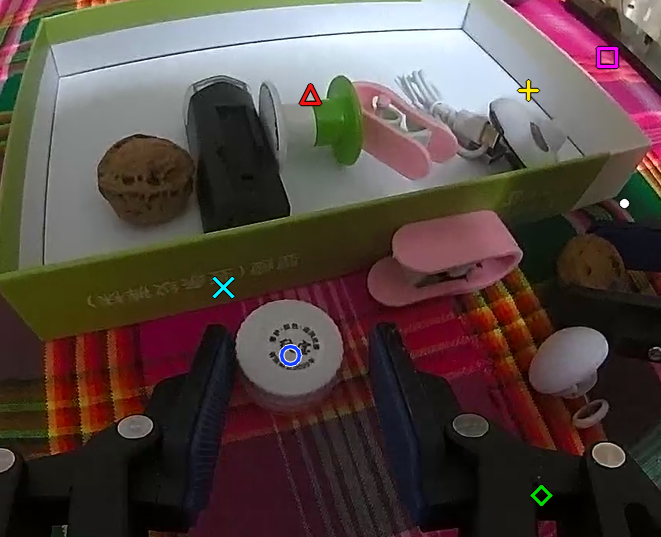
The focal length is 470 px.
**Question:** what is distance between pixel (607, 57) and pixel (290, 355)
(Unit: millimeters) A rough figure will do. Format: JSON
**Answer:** {"result_mm": 333}

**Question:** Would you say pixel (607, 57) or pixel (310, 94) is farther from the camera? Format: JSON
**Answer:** {"result": "pixel (607, 57)"}

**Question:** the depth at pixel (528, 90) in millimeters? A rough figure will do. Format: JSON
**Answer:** {"result_mm": 224}

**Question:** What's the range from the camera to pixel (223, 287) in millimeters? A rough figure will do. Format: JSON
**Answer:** {"result_mm": 128}

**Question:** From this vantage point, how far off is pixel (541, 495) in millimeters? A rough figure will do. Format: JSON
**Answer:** {"result_mm": 68}

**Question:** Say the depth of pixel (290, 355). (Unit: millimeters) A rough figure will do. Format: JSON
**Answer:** {"result_mm": 113}

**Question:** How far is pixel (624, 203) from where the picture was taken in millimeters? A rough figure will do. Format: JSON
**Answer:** {"result_mm": 188}

